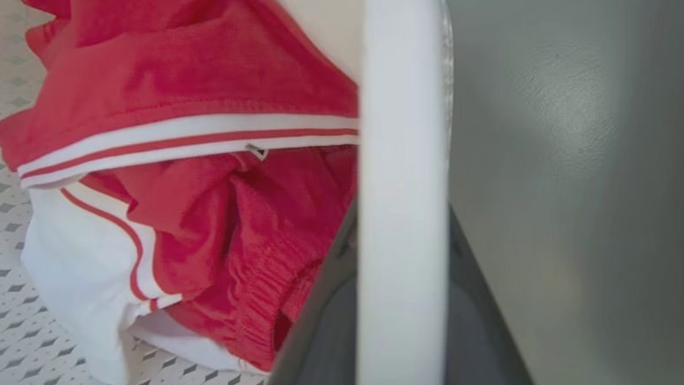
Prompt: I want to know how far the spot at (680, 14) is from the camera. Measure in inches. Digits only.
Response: 5.8

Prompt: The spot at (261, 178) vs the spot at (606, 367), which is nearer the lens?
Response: spot at (261, 178)

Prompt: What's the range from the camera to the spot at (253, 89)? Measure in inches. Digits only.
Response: 5.4

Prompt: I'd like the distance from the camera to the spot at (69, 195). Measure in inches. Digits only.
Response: 6.7

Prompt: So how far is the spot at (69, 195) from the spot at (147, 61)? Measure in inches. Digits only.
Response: 2.8

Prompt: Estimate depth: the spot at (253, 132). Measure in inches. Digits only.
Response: 5.5

